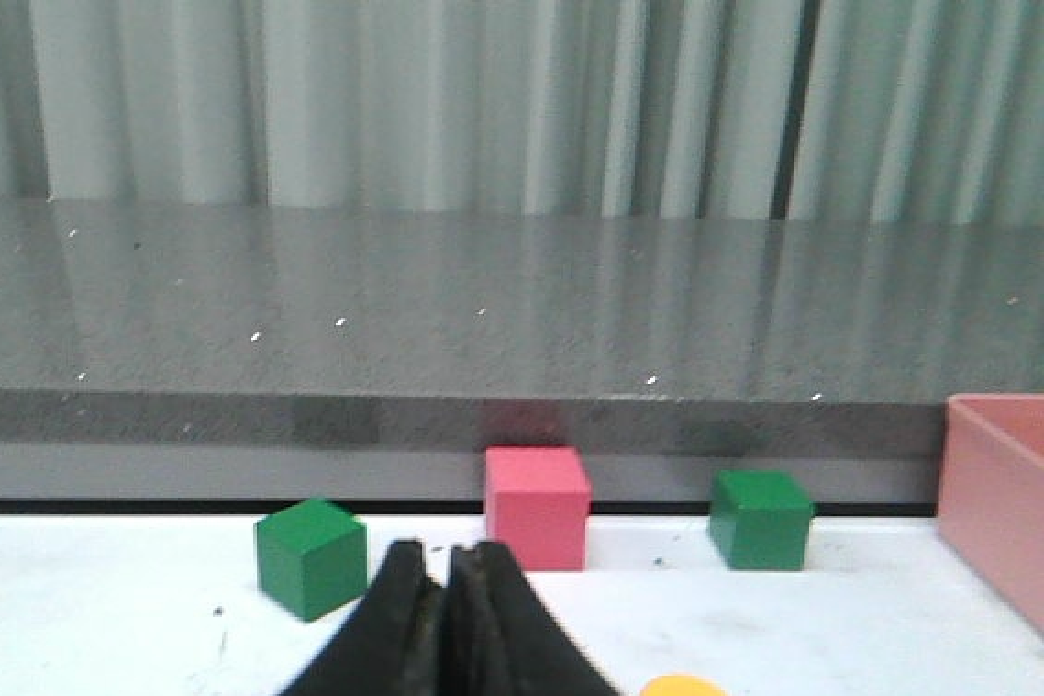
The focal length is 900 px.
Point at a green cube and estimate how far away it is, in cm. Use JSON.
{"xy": [312, 546], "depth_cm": 51.0}
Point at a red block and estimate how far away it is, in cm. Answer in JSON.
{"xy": [536, 485], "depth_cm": 56.0}
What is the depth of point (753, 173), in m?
1.20
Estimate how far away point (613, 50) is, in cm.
114.9
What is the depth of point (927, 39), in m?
1.13
